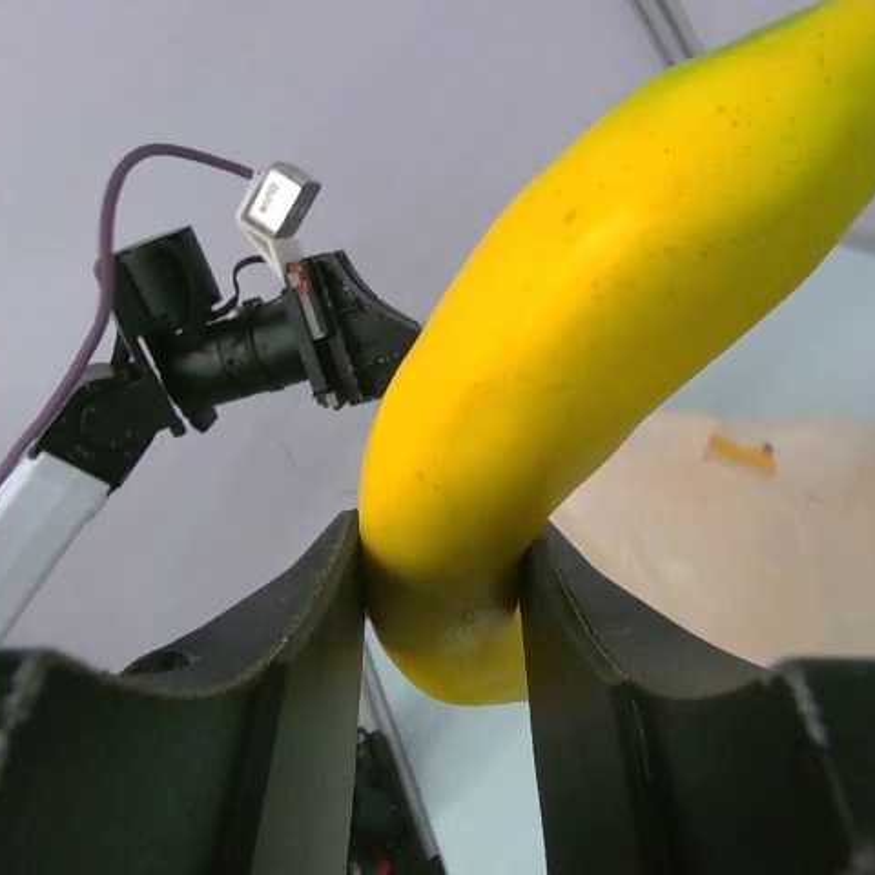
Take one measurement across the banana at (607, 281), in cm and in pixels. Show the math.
Real span ~ 3.5 cm
Opposite edges: (505, 210), (714, 356)
Apparent span = sqrt((714 - 505)**2 + (356 - 210)**2) = 255 px
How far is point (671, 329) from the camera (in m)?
0.09
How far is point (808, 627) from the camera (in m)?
0.54
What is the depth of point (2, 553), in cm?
44.7
